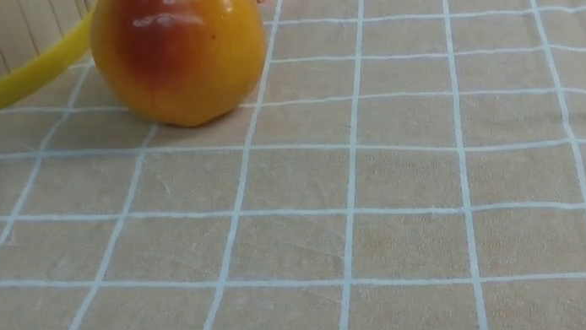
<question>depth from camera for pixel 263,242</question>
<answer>30.9 centimeters</answer>
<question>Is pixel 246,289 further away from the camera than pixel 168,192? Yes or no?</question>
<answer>No</answer>
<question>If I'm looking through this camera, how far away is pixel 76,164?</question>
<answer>36.1 centimeters</answer>
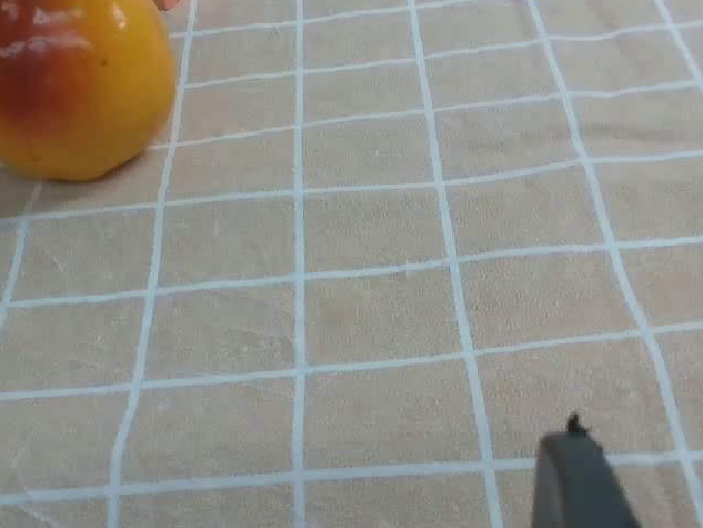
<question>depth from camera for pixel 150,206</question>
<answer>35.2 centimeters</answer>
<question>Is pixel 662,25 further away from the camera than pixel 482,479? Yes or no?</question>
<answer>Yes</answer>
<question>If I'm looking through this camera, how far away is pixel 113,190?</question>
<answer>36.0 centimeters</answer>
